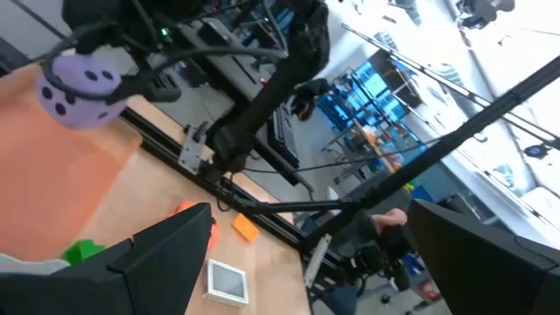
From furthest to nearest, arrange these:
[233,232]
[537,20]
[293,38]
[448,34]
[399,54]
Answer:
[399,54] > [448,34] > [537,20] > [233,232] > [293,38]

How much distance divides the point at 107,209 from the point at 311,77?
410 millimetres

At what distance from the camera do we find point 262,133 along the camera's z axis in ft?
3.454

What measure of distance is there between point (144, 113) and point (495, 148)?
5.024 meters

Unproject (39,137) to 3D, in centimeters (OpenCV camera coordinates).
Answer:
(-37.2, -3.5, 42.9)

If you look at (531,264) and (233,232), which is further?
(233,232)

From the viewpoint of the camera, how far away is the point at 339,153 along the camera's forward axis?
491.8 centimetres

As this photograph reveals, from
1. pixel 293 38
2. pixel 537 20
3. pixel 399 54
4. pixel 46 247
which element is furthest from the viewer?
pixel 399 54

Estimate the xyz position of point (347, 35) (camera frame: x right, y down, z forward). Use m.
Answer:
(1.086, -2.073, 4.678)

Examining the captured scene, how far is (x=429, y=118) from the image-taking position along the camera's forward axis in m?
4.530

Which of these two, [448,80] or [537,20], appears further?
[448,80]

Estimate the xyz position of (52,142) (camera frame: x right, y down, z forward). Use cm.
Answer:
(-36.2, -2.9, 44.2)

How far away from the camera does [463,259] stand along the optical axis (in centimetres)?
7.8

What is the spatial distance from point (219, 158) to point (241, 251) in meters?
0.215

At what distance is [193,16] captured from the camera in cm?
35.8

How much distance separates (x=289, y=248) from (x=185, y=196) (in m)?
0.344

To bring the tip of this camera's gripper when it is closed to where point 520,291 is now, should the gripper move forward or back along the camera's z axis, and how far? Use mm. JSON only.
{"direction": "back", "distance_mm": 48}

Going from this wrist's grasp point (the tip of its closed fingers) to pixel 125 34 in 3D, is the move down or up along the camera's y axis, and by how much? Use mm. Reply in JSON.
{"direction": "up", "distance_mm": 158}

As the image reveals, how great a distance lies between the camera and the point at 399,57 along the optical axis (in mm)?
4488

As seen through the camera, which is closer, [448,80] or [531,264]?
[531,264]

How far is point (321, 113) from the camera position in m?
4.919

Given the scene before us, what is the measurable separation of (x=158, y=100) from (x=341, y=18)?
16.275 ft

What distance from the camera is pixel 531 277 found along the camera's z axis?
0.193ft

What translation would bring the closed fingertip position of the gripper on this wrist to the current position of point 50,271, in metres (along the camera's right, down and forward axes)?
(-0.241, 0.092, 0.170)

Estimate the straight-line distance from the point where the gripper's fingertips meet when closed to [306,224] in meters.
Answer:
0.775

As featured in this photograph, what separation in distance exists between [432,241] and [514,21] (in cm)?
431.8

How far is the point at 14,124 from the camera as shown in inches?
16.20
